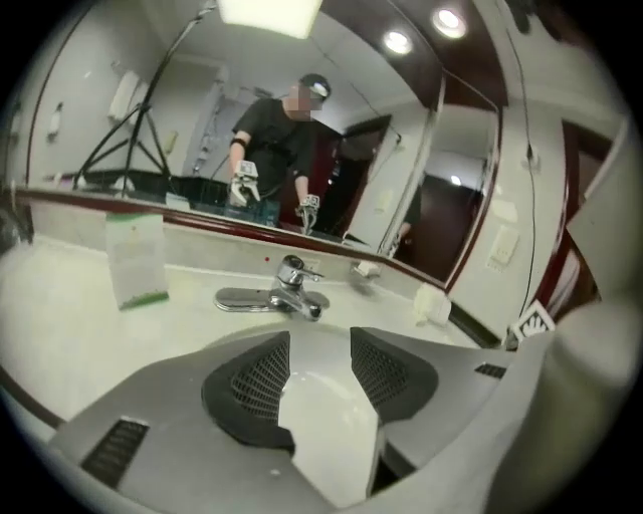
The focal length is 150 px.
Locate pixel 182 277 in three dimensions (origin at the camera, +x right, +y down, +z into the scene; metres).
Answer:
(-0.281, 0.050, 0.252)

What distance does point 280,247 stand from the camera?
365 millimetres

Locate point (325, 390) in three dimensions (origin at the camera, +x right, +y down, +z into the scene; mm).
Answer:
(19, 334, 297)

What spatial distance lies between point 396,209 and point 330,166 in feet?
3.678

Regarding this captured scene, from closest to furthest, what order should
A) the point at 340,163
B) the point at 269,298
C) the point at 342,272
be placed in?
the point at 269,298 → the point at 342,272 → the point at 340,163

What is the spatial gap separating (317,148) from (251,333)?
70.26 inches

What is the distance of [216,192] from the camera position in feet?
5.883

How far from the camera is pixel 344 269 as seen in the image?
1.666 ft

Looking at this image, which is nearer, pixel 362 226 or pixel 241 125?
pixel 241 125

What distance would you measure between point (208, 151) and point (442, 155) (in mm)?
2406

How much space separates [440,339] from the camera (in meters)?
0.404

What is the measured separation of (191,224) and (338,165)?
5.891ft

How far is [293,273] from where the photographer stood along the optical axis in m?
0.277

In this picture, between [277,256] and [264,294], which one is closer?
[264,294]

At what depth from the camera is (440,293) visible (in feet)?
1.743

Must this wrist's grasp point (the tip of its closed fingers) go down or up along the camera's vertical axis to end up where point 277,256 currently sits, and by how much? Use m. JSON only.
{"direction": "up", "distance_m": 0.047}

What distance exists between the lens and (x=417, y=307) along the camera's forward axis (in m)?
0.553

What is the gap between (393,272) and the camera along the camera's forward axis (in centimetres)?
60.6

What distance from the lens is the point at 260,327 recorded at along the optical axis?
0.253 m

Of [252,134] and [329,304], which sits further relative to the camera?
[252,134]

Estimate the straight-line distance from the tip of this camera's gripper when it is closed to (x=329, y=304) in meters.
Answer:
0.296

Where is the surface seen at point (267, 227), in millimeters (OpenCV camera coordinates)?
(-115, -62, 339)

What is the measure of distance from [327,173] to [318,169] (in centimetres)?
11.9

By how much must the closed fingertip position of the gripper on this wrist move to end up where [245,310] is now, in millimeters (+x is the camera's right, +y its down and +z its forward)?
(-144, 55, 152)

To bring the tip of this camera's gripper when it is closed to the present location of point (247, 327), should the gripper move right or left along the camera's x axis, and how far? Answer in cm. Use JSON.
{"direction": "left", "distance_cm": 12.9}

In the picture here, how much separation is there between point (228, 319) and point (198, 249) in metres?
0.169

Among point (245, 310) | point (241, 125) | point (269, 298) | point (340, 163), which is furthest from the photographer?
point (340, 163)
